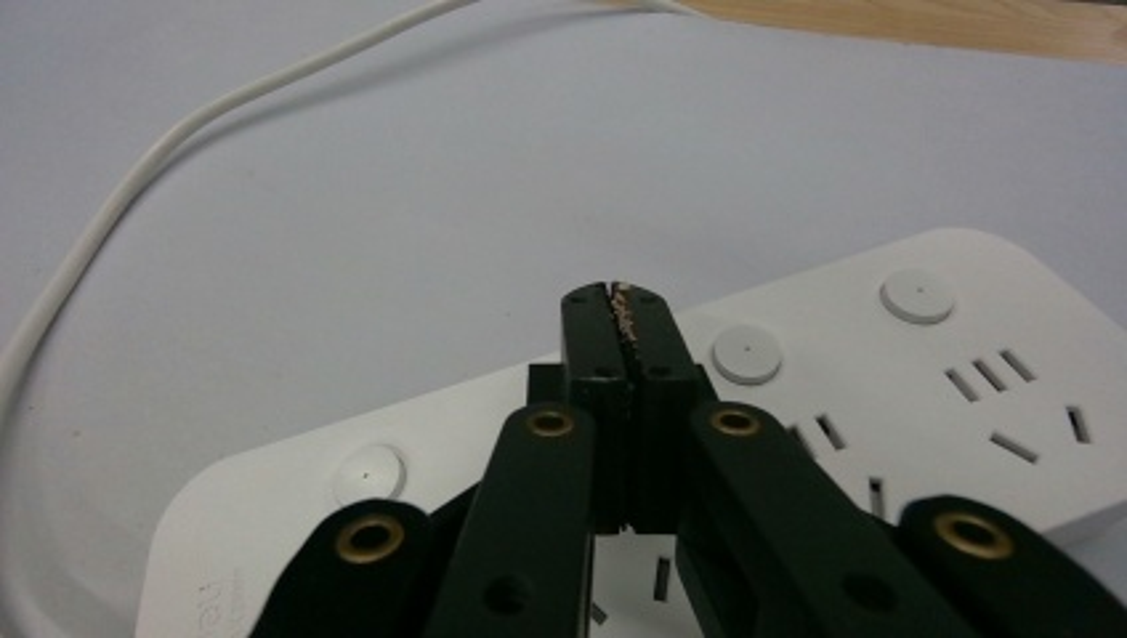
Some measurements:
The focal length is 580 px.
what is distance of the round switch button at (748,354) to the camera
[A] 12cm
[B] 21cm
A
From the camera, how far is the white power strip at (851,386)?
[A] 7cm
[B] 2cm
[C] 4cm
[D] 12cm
D
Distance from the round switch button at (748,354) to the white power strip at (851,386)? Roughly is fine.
2cm
